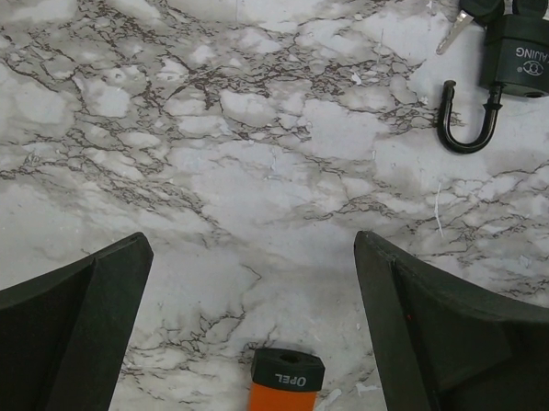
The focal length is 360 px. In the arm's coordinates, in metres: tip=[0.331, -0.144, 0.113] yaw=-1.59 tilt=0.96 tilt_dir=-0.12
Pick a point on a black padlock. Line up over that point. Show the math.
Black padlock: at (521, 54)
Spot straight below the gripper: (237, 233)
Offset right in the picture ≈ 0.199 m
Offset up in the picture ≈ 0.125 m
Picture right, in the arm's axes = (cos(yaw), sin(yaw)) = (cos(-1.59), sin(-1.59)) = (-0.019, -1.000)
Picture up, in the arm's axes = (-sin(yaw), cos(yaw)) = (1.000, -0.019)
Move = offset right · picture right + offset up · picture up = 0.199 · (-0.019, -1.000) + 0.125 · (1.000, -0.019) = (0.121, -0.201) m
Goal = tip + move = (0.331, -0.144) + (0.121, -0.201) = (0.452, -0.345) m
Length of the move = √(0.121² + (-0.201)²) = 0.235 m
Already lined up (within 0.02 m)? 0.235 ≥ 0.02, so no
